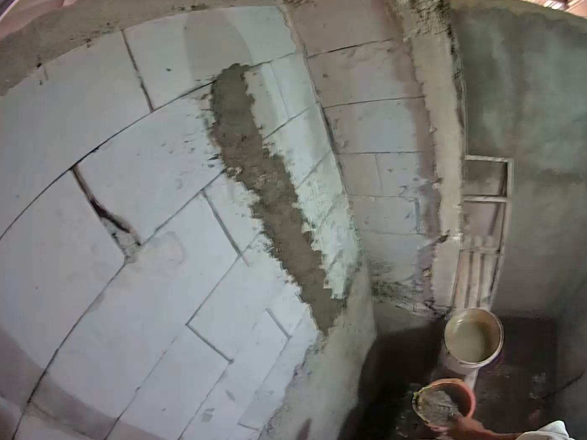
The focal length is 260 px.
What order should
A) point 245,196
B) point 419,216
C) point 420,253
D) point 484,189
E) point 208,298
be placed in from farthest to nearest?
point 484,189 > point 420,253 > point 419,216 > point 245,196 > point 208,298

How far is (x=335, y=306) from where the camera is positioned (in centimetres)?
114.9

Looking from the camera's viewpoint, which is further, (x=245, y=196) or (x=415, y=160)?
(x=415, y=160)

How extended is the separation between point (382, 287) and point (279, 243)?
0.932 metres

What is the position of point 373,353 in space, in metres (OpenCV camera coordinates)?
(0.894, 1.530, 2.569)

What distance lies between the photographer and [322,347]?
3.445 feet

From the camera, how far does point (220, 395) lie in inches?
23.48

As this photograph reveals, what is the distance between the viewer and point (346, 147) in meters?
0.979

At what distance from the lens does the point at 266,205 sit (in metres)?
0.713

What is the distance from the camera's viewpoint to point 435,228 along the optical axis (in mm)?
982

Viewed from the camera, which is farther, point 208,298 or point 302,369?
point 302,369

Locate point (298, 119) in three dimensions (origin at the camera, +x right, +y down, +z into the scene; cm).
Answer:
(1.2, -33.1, 81.4)

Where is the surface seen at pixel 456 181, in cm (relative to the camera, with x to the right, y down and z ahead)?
(57.9, -14.4, 78.6)

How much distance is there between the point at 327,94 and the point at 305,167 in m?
0.297

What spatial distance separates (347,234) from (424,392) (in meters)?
0.906

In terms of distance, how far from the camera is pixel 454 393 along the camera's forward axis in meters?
0.861

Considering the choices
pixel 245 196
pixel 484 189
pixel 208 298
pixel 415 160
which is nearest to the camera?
pixel 208 298

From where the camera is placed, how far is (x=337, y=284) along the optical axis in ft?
3.763

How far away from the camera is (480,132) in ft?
4.896

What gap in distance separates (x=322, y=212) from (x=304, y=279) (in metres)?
0.264

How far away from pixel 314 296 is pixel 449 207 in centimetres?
63.9

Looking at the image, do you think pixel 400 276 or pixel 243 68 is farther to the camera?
pixel 400 276

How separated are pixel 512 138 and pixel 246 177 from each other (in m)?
1.958
